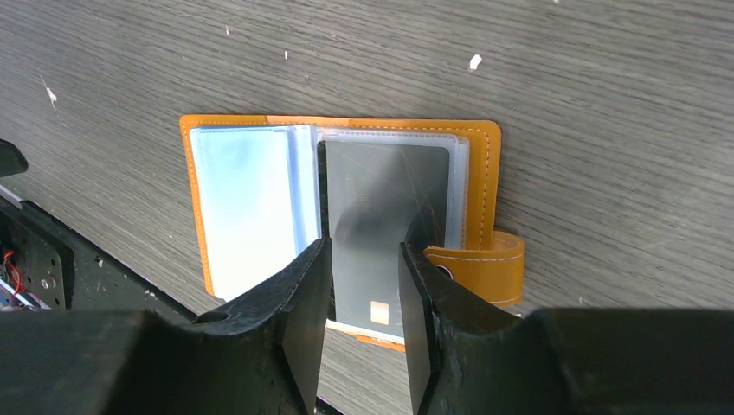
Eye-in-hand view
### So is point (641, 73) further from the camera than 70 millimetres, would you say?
yes

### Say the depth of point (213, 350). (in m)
about 0.046 metres

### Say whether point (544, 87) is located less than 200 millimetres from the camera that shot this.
yes

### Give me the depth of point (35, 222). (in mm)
about 304 millimetres

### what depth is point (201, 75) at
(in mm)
about 185 millimetres

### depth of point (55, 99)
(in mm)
about 247 millimetres

